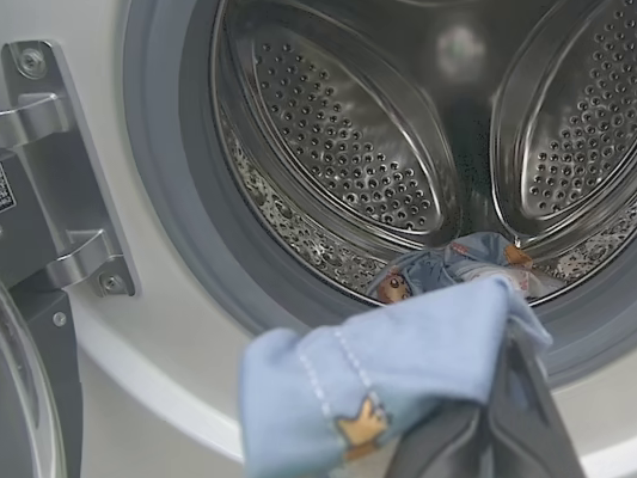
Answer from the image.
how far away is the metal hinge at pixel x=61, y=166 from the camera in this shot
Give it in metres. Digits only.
0.334
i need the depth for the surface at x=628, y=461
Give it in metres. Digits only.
0.356
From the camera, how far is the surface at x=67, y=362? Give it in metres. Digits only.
0.326
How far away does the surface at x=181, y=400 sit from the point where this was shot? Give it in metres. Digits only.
0.390
